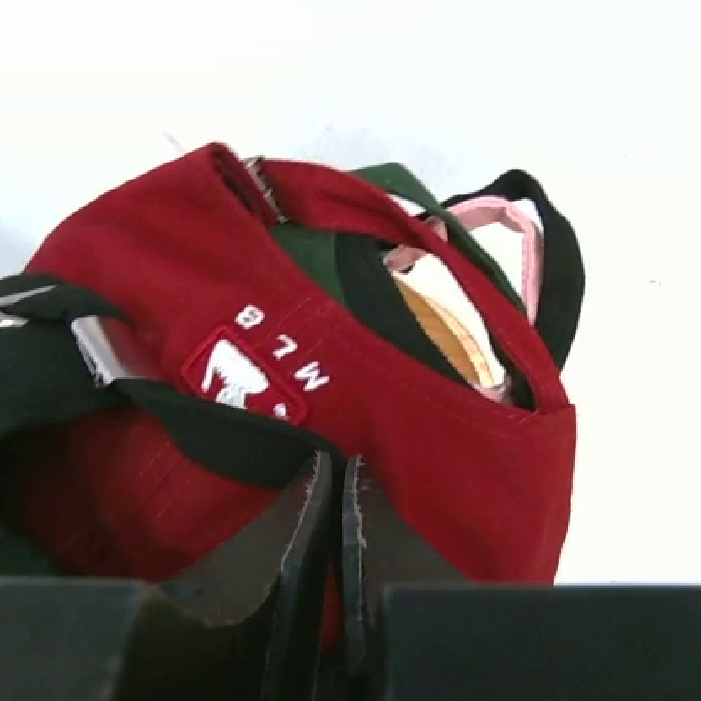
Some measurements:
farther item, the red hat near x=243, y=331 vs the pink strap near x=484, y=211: the pink strap
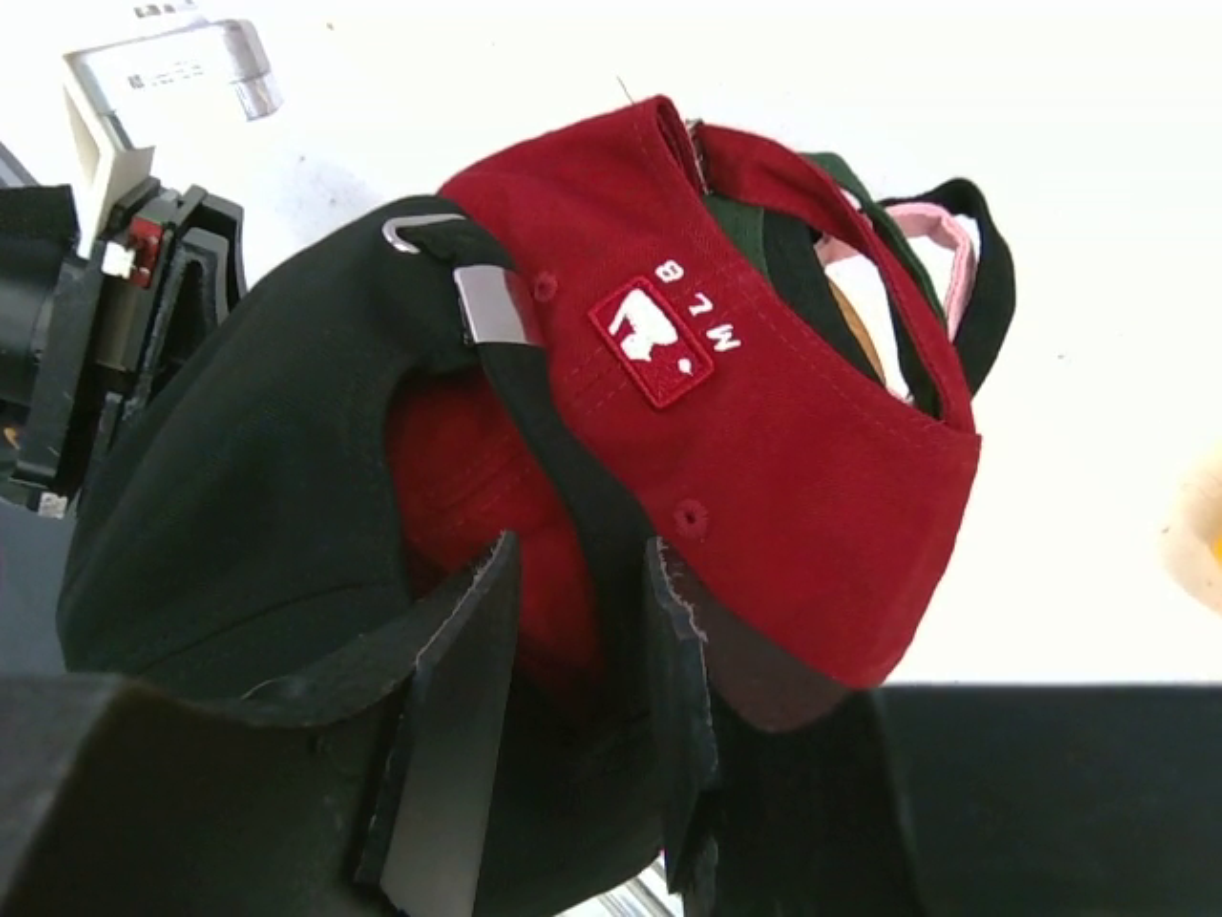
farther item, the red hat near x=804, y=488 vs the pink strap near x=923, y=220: the pink strap
